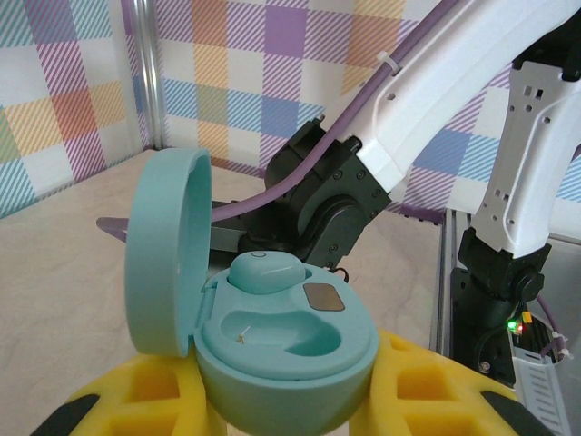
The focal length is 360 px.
direct distance the charging case at column 290, row 363–the spot at column 372, row 250 ... 57.1cm
distance the spot at column 280, row 80 to the spot at column 536, row 186 ... 56.2cm
depth of the charging case at column 290, row 363 ... 6.0cm
closest to lens, the spot at column 222, row 154 or the spot at column 245, row 232 ... the spot at column 245, row 232
line length the spot at column 222, row 154 to the spot at column 136, row 128 ... 22.2cm
